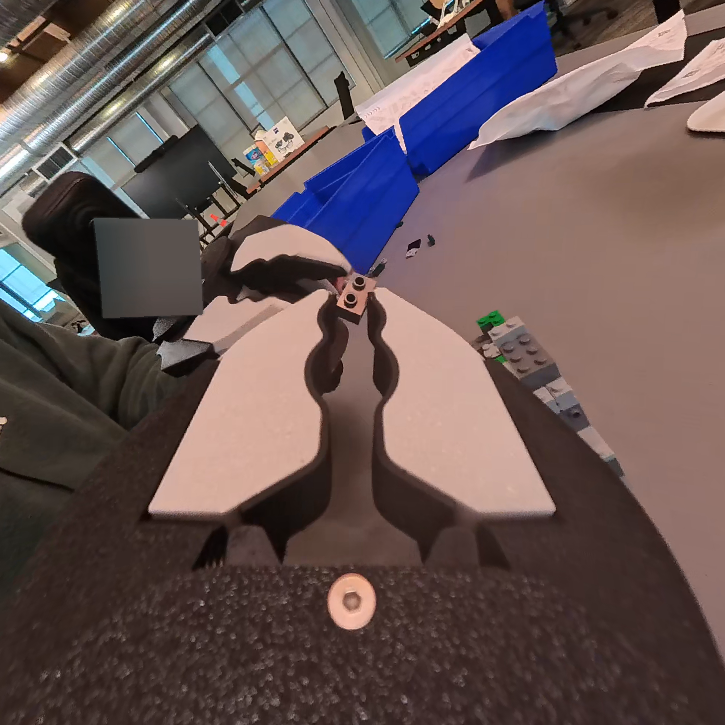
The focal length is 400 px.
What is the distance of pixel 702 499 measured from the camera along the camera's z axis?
0.521 ft

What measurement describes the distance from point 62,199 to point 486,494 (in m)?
0.229

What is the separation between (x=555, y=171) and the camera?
15.51 inches

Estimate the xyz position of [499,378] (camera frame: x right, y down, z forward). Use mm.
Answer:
(31, 3, 92)

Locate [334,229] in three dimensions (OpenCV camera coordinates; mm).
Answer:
(-33, -158, 450)

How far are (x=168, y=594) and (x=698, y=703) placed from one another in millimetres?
62

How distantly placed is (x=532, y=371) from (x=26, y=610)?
0.558 feet

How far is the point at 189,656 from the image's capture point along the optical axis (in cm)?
4.8

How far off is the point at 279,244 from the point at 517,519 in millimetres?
153

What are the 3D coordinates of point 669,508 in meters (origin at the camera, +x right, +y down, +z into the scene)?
(0.117, 0.053, 0.163)

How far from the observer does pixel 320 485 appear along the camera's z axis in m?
0.075

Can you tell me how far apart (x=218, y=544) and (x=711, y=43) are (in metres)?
0.588

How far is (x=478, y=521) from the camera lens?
0.066 m

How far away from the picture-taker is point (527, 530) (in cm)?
6.5

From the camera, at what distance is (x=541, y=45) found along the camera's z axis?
1.886ft

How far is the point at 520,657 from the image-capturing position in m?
0.049

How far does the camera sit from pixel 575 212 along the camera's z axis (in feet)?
1.070
